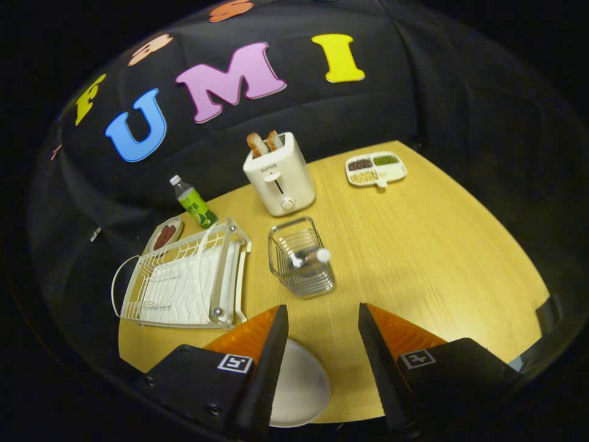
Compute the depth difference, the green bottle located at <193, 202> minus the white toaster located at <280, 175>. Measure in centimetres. 10.9 centimetres
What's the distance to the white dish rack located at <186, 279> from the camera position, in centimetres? 43.3 centimetres
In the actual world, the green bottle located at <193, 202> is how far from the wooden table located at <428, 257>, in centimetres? 56.5 centimetres
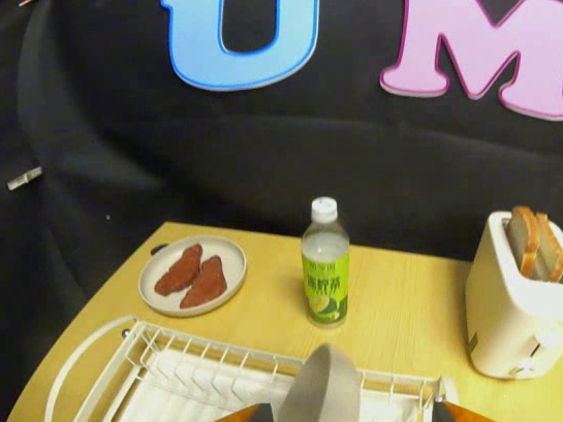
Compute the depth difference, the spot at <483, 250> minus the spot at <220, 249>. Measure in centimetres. -21.8 centimetres
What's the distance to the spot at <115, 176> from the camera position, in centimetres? 78.9 centimetres
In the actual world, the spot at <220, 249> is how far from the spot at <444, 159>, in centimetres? 44.8 centimetres
